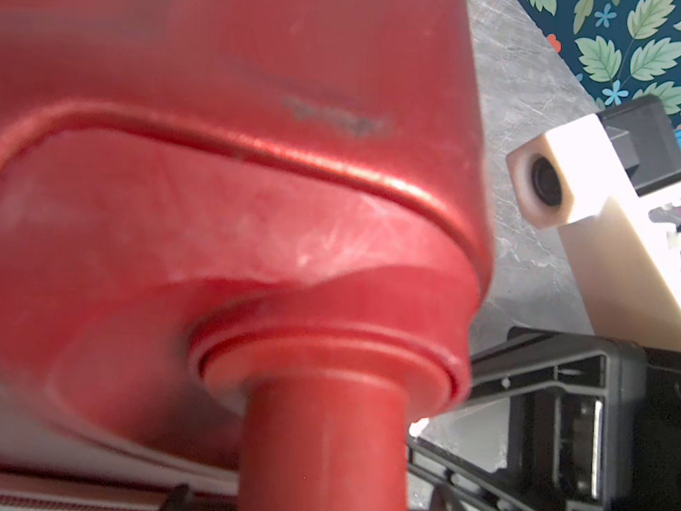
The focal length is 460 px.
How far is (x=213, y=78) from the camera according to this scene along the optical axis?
5.5 cm

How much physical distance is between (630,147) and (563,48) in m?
0.642

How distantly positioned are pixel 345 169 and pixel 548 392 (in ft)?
0.435

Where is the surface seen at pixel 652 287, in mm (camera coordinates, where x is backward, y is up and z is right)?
(-164, -10, 108)

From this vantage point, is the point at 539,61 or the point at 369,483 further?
the point at 539,61

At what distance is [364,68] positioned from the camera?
6.4 centimetres

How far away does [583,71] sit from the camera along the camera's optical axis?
69.2cm

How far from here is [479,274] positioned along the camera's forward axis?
6.6cm

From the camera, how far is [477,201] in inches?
2.54

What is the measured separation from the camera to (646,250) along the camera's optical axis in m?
0.162

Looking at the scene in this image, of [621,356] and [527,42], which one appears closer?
[621,356]

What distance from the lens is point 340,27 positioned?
6.7 cm

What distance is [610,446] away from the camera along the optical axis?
14.2cm

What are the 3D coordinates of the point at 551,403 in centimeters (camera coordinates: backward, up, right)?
(-15.5, -4.6, 6.9)

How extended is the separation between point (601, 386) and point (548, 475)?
3.2cm

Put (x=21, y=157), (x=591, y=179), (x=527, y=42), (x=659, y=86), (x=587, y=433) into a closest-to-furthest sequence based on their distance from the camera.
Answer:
(x=21, y=157) → (x=587, y=433) → (x=591, y=179) → (x=659, y=86) → (x=527, y=42)

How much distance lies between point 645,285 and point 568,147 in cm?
5.3

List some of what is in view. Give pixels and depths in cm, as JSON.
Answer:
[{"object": "red plastic caster leg", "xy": [317, 474], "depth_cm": 5.8}]
